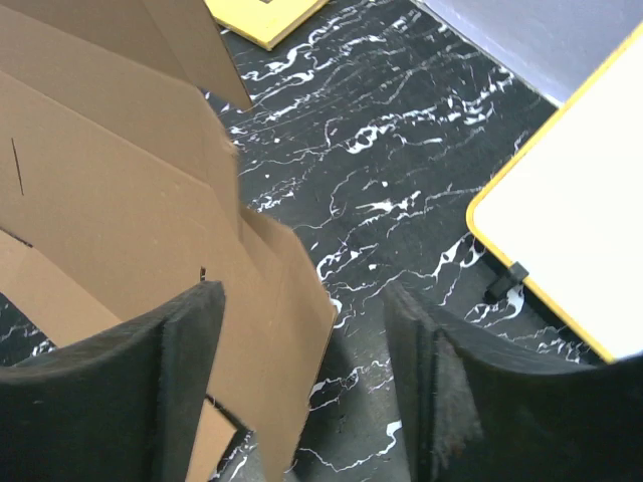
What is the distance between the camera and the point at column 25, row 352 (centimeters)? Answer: 38.4 centimeters
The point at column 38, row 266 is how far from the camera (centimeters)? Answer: 40.0 centimeters
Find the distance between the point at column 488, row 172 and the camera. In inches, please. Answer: 15.1 inches
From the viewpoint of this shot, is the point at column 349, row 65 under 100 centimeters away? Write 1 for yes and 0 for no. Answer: 1
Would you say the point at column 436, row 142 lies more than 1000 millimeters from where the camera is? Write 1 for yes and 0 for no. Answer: 0
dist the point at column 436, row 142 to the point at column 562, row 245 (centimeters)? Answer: 17.1 centimeters
